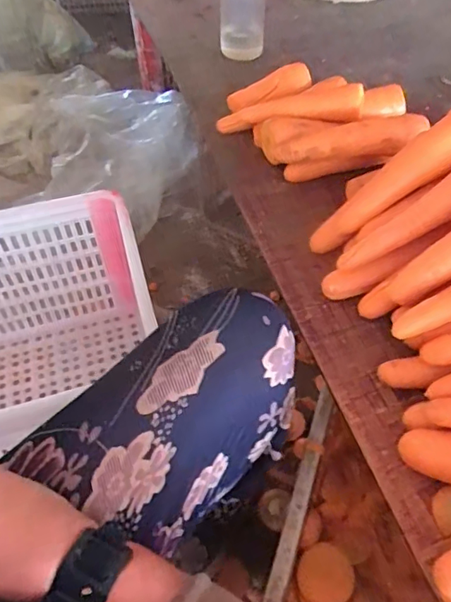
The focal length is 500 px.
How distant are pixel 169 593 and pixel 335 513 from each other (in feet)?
0.925

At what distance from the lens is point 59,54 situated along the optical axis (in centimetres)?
148.0

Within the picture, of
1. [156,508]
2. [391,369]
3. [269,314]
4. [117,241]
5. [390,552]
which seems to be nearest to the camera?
[156,508]

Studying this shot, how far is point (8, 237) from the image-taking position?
2.522 ft

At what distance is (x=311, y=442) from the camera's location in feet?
1.769

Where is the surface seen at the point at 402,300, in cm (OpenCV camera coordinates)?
(17.7, -0.1, 49.3)

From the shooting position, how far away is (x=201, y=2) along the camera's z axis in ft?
3.547

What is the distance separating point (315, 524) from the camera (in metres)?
0.560

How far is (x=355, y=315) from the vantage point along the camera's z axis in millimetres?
544

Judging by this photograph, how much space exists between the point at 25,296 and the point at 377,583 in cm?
67.4

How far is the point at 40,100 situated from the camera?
1214mm

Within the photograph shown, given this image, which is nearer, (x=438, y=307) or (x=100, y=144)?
(x=438, y=307)

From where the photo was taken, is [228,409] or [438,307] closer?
[228,409]

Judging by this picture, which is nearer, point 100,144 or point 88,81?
point 100,144

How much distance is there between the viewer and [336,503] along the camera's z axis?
568mm

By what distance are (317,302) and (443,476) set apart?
21.9cm

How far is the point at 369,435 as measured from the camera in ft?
1.543

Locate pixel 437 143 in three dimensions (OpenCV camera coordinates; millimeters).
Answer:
(232, -172, 525)

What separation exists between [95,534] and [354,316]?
0.333 m

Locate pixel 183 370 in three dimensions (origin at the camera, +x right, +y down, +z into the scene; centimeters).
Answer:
(-3.3, 5.4, 40.4)

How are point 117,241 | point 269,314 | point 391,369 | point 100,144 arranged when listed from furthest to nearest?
point 100,144, point 117,241, point 391,369, point 269,314

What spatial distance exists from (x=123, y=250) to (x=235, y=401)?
516 millimetres

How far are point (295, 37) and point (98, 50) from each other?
92.0 cm
